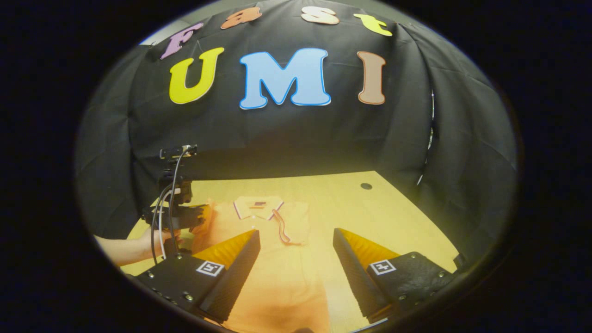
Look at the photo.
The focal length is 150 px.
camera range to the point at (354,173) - 702 millimeters.
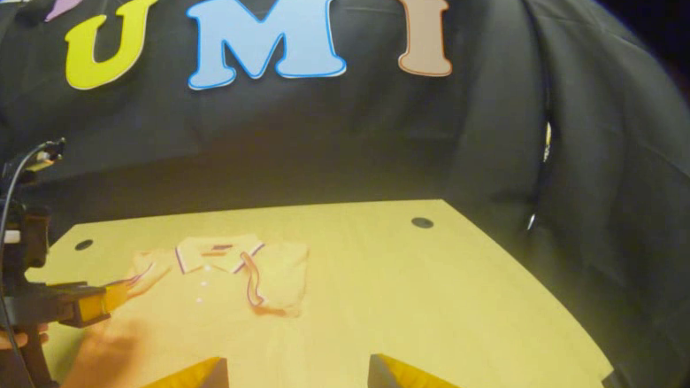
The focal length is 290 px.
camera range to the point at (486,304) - 377 millimeters.
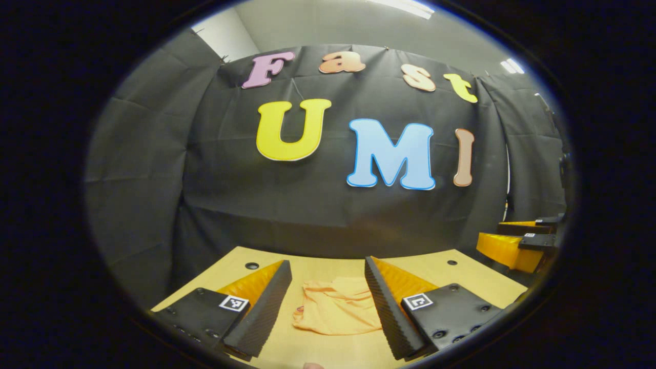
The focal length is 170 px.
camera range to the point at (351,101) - 685 millimeters.
